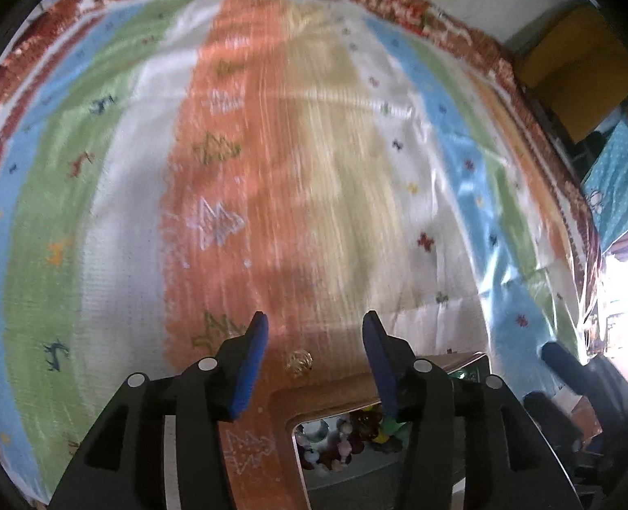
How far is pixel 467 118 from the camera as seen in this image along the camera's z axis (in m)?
0.357

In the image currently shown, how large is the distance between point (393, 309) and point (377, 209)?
0.296ft

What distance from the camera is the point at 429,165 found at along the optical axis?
265mm

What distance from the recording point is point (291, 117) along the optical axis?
22.1 cm

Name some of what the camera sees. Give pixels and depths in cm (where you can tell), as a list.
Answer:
- small gold ornament [299,361]: 16.4 cm
- yellow garment [571,74]

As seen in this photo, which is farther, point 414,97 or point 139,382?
point 414,97

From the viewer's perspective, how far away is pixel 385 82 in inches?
11.32

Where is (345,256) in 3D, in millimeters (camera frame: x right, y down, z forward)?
(25, 1, 197)

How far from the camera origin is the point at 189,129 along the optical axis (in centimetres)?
18.4

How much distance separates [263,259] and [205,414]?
13.0 centimetres

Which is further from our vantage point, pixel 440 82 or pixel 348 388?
pixel 440 82

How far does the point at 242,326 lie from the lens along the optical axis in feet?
0.521

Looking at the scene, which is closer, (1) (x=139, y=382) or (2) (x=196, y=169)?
(1) (x=139, y=382)

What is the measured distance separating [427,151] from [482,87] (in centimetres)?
57.9

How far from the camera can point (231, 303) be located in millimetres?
161

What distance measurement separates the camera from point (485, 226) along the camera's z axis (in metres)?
0.277

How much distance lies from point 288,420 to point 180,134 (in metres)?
0.228

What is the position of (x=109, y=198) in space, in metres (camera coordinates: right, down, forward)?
(-0.161, -0.045, 0.145)
